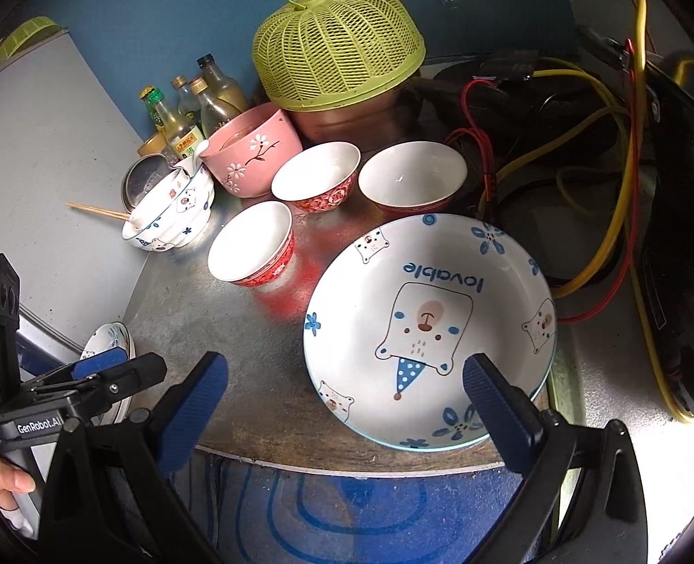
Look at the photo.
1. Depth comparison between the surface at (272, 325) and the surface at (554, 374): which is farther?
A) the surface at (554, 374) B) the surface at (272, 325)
B)
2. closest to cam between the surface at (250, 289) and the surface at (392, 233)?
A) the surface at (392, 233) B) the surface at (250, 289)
A)
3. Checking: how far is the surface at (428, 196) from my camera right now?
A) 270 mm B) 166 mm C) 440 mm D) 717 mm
A)
